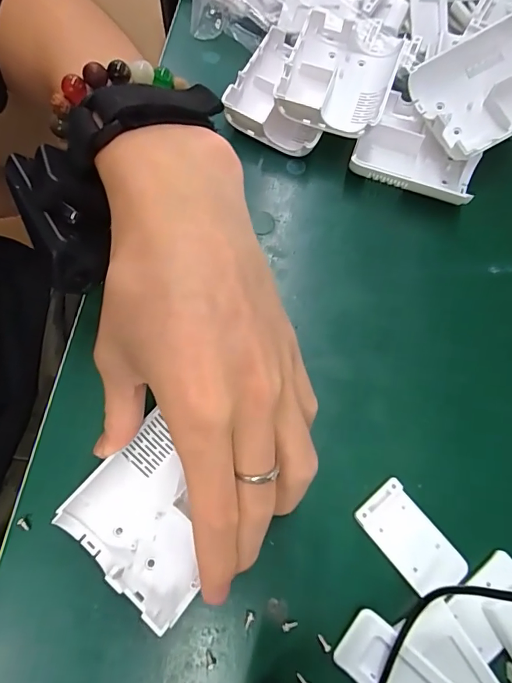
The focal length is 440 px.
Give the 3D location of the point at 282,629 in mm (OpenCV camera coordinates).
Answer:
(12, 133, 215)

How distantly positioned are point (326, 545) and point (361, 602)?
0.028 m

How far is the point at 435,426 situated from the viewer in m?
0.249

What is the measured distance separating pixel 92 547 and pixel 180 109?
195mm

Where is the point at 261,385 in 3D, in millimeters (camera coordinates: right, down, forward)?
(2, 16, 165)

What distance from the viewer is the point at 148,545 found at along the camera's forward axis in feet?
0.691

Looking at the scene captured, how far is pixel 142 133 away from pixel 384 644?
24.3cm

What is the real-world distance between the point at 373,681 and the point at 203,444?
145 millimetres

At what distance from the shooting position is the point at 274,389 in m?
0.169

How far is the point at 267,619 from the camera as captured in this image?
0.216 meters

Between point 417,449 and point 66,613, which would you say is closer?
point 66,613

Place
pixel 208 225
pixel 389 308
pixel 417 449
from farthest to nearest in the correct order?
pixel 389 308 → pixel 417 449 → pixel 208 225

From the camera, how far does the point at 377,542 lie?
22.6 centimetres

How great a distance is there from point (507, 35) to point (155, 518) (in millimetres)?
361

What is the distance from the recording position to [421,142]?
0.288 m

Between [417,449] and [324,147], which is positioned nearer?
[417,449]

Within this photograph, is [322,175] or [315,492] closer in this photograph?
[315,492]

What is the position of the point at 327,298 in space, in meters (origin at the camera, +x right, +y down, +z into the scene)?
(0.044, -0.027, 0.271)

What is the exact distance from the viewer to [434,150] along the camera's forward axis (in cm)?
29.2

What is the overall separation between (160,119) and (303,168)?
146mm

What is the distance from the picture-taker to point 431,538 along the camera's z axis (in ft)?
0.741

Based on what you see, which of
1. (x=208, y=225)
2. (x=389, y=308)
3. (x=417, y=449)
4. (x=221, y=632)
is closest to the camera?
(x=208, y=225)

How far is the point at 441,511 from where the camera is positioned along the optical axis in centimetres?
23.4
